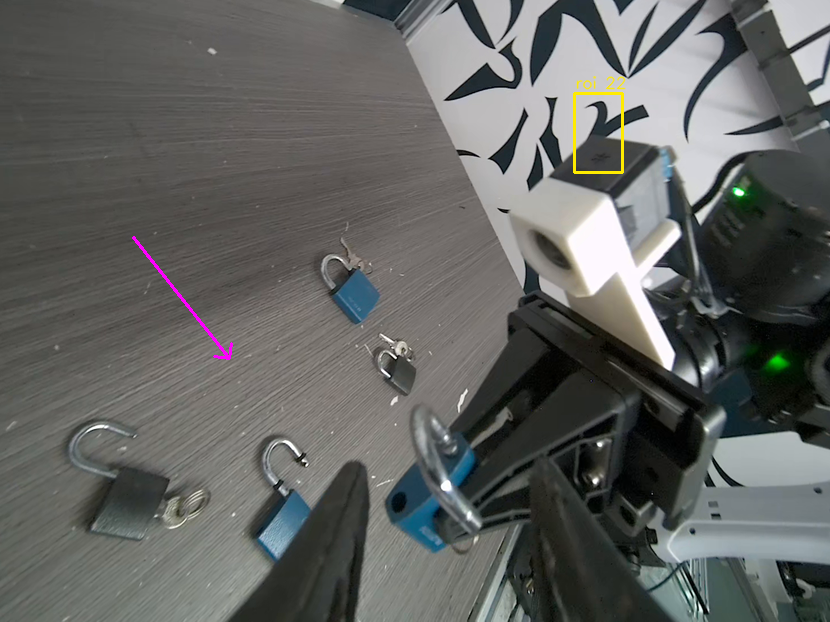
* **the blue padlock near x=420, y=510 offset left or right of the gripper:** Left: 0.8 centimeters.
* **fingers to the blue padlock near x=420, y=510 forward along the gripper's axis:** 2.7 centimeters.
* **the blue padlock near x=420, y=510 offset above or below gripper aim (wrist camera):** Down: 5.1 centimeters.
